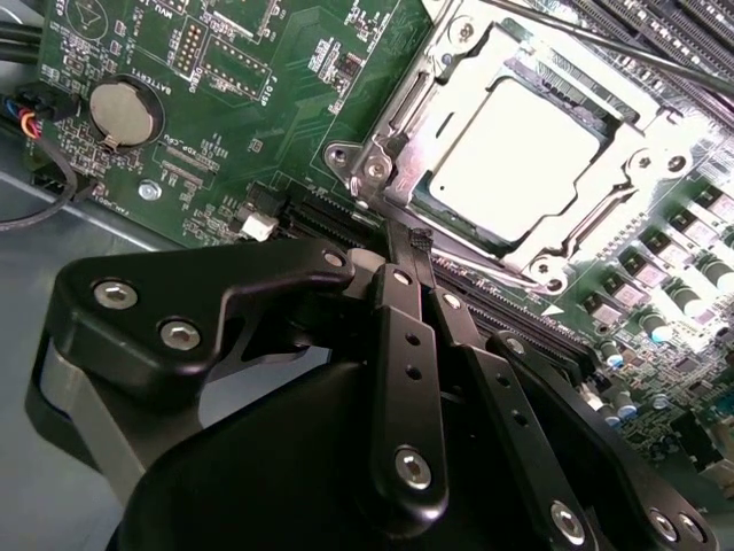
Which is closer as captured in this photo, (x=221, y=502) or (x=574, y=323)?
(x=221, y=502)

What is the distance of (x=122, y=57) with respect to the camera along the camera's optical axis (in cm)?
13.9

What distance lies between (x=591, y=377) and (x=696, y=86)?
10.7 cm

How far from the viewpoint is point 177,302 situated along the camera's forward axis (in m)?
0.076

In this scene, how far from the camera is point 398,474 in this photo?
2.41 inches

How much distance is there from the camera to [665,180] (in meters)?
0.149

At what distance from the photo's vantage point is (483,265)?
168 millimetres

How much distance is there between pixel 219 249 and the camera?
94 millimetres

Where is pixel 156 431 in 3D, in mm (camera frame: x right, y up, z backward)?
(-31, -23, -66)

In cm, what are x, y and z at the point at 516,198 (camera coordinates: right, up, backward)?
(4.9, 2.5, -14.8)

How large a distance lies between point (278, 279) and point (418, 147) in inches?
2.77

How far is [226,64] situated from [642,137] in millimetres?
129

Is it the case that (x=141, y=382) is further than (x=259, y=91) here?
No

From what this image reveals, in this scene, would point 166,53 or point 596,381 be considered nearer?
point 166,53

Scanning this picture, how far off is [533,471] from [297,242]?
70 millimetres

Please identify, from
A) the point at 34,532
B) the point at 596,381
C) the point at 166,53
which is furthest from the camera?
the point at 34,532

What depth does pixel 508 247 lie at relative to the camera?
161mm

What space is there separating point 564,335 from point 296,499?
154mm

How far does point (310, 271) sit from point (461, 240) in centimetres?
7.4

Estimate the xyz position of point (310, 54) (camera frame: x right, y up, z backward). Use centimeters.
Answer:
(-1.7, 6.6, -13.5)

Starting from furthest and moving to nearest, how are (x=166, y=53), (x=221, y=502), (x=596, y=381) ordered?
1. (x=596, y=381)
2. (x=166, y=53)
3. (x=221, y=502)

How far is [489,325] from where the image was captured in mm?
182

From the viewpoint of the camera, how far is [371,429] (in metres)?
0.067
